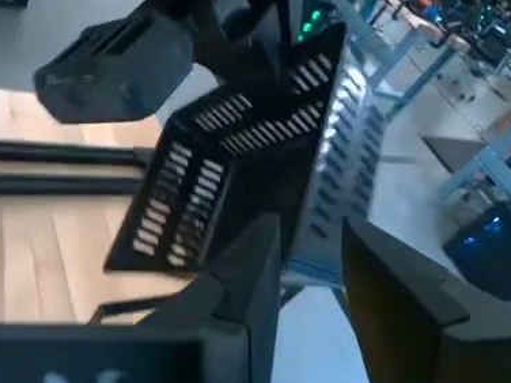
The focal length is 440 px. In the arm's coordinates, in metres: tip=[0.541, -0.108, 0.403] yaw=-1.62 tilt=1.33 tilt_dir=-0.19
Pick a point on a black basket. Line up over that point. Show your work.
Black basket: pixel (235, 167)
Going straight down, the gripper lands: below the picture
Gap right in the picture ≈ 0.026 m
Gap up in the picture ≈ 0.164 m
Picture right, in the arm's axes = (cos(yaw), sin(yaw)) = (cos(-1.62), sin(-1.62)) = (-0.049, -0.999)
Picture up, in the arm's axes = (-sin(yaw), cos(yaw)) = (0.999, -0.049)
Move = gap right × picture right + gap up × picture up = 0.026 × (-0.049, -0.999) + 0.164 × (0.999, -0.049) = (0.163, -0.034) m
Target = tip + move = (0.541, -0.108) + (0.163, -0.034) = (0.704, -0.142) m
Length of the move = √(0.163² + (-0.034)²) = 0.167 m
Lined up already (within 0.02 m)? 0.167 ≥ 0.02, so no
